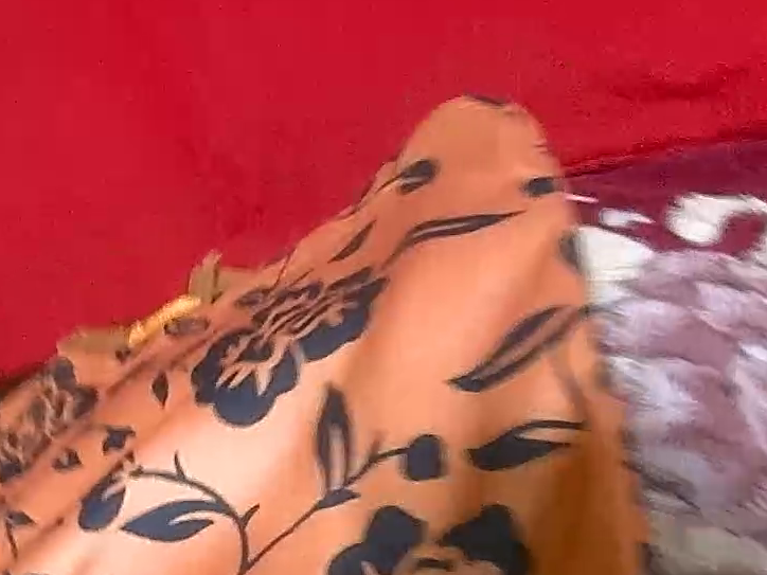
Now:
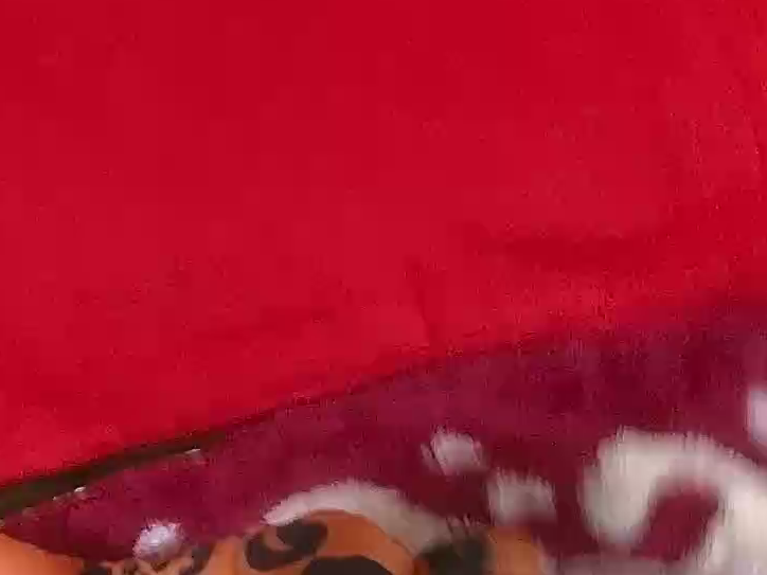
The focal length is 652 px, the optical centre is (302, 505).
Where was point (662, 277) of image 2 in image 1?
[719, 108]
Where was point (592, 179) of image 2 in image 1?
[656, 36]
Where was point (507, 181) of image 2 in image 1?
[592, 38]
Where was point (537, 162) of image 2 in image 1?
[613, 24]
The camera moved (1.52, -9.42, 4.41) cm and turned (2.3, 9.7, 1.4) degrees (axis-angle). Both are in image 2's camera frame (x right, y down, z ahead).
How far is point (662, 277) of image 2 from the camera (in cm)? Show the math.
Match in image 1: (719, 108)
Lens distortion: too large to triangulate
Depth: about 20.7 cm
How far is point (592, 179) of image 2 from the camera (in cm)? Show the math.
Match in image 1: (656, 36)
Lens distortion: too large to triangulate
Depth: about 20.0 cm
